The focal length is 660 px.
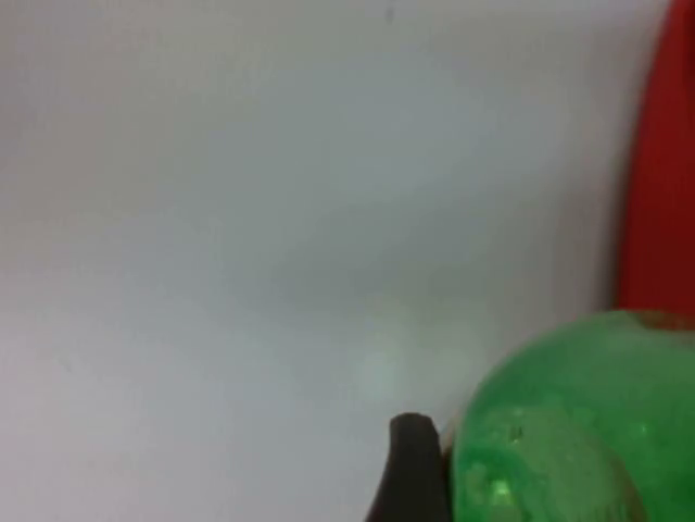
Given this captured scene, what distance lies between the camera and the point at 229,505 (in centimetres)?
26.0

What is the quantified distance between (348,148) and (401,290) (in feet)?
0.197

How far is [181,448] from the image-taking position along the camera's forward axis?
255 millimetres

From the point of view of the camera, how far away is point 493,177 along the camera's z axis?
269 millimetres

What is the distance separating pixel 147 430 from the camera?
0.825 ft

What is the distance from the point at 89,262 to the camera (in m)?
0.242

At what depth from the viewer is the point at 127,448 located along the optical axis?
0.251m

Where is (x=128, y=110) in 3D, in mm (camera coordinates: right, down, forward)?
(-78, -61, 239)

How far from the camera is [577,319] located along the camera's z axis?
28.2cm

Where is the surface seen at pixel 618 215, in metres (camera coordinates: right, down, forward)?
(0.115, -0.027, 0.283)

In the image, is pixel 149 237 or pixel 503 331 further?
pixel 503 331

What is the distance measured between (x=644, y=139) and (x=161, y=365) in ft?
0.703

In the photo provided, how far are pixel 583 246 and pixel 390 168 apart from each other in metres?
0.090

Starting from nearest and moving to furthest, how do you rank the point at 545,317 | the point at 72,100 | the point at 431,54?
the point at 72,100, the point at 431,54, the point at 545,317

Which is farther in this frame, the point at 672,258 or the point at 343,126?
the point at 672,258

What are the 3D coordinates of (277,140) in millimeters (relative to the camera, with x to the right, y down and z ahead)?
(-26, -53, 251)

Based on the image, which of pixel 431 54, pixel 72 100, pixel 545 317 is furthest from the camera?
pixel 545 317

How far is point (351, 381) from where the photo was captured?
26.5 centimetres

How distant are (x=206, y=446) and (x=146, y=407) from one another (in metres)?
0.028

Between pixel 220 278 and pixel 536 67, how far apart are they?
0.151 m

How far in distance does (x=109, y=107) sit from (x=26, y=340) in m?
0.089

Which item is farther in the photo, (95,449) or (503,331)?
(503,331)

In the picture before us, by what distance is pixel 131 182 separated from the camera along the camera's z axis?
24.2 cm
